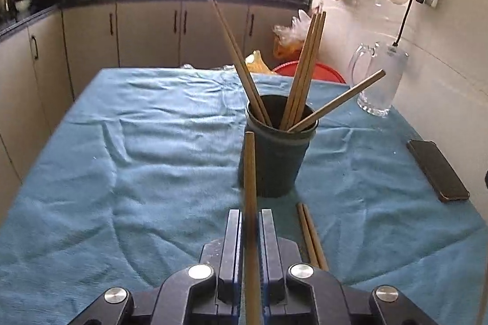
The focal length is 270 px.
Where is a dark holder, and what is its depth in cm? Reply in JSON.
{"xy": [281, 150], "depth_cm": 28.7}
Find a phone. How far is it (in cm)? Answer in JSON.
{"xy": [444, 180], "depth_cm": 39.6}
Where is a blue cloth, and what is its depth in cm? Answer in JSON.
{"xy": [125, 194], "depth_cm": 29.7}
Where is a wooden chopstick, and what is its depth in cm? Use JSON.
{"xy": [301, 124], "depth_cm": 28.7}
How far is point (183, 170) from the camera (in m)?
0.347
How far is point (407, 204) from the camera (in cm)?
35.2
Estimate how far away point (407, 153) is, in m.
0.461
